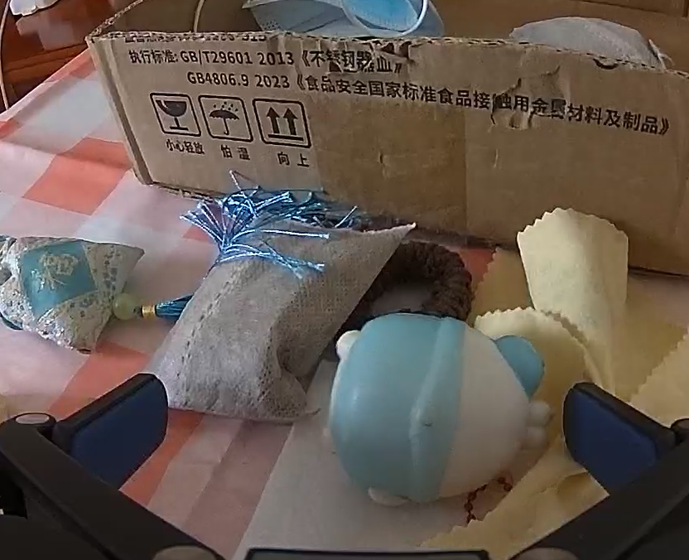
[request] Find a grey sachet. Give the pixel, then the depth in inches.
[reply] [265, 336], 6.5 inches
[request] For this image, determine the depth of the yellow cloth @ [580, 287].
[reply] 6.5 inches
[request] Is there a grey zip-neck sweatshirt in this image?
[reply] No
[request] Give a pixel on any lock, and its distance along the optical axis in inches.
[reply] No lock in this image
